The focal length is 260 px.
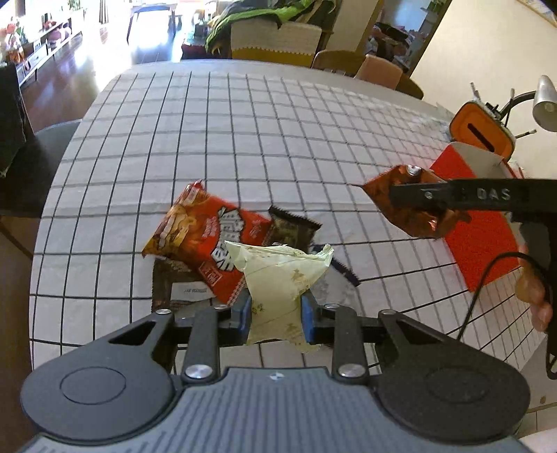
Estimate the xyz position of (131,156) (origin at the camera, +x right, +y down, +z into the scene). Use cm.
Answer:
(-19.0, -9.8, 29.4)

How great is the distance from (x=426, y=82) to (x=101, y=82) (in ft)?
8.213

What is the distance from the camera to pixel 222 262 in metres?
0.221

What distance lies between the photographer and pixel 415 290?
29.0 centimetres

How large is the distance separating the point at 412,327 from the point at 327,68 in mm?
861

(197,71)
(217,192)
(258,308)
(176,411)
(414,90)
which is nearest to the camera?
(176,411)

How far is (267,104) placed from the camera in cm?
42.3

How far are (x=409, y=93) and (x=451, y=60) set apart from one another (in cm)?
47.0

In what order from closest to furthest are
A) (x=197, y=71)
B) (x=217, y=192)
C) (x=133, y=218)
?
(x=133, y=218) < (x=217, y=192) < (x=197, y=71)

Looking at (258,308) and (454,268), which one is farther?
(454,268)

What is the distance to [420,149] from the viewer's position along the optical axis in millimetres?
487

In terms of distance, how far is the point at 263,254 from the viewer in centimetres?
15.0

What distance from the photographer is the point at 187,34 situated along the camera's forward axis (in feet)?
6.751

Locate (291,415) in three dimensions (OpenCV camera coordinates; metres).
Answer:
(0.003, 0.039, 0.045)

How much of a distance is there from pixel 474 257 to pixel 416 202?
244 millimetres

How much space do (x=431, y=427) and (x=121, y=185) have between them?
13.09 inches

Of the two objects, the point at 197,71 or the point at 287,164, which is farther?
the point at 197,71

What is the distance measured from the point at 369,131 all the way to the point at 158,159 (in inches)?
15.06

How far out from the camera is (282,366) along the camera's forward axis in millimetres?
212

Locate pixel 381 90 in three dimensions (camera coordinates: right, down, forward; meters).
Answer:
(0.303, -0.408, 0.626)

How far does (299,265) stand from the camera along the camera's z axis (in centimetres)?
14.3

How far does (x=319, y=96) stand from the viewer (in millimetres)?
489

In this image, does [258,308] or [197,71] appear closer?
[258,308]
